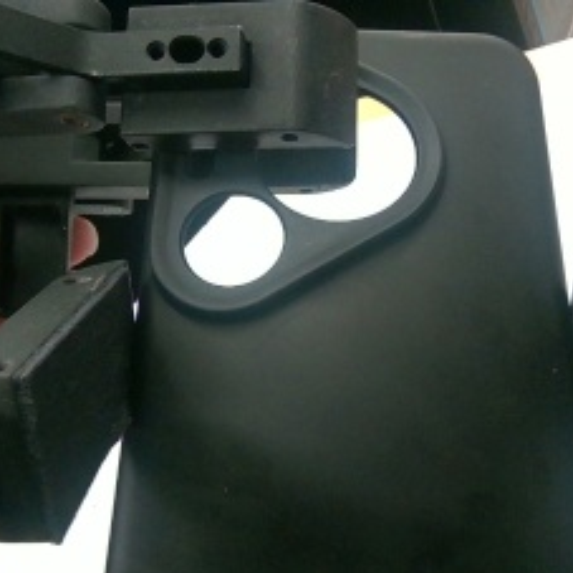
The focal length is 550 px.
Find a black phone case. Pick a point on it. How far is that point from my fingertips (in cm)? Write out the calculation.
Where the fingertips would meet: pixel (355, 334), depth: about 11.2 cm
Black phone case: pixel (354, 468), depth: about 8.0 cm
Ahead = object depth - fingertip depth = 8.0 - 11.2 = -3.2 cm
Right of the fingertips: about -0.3 cm
Down from the fingertips: about 1.8 cm
Straight-line distance = sqrt(ahead^2 + right^2 + down^2) = sqrt((-3.2)^2 + (-0.3)^2 + 1.8^2) = 3.7 cm
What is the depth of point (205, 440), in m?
0.081
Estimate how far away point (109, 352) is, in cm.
7.8
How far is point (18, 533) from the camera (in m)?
0.066
